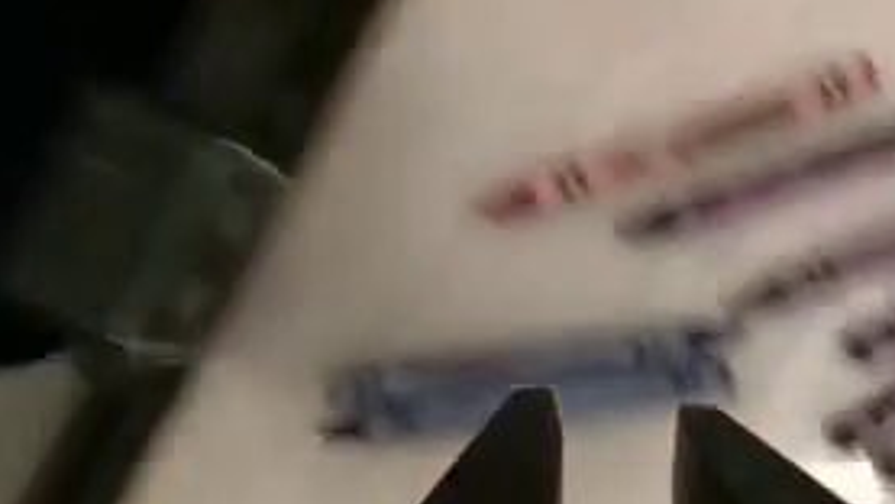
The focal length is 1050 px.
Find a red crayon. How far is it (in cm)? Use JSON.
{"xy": [579, 176], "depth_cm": 24.1}
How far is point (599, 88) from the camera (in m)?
0.242
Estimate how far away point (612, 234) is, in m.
0.241
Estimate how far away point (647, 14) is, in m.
0.242
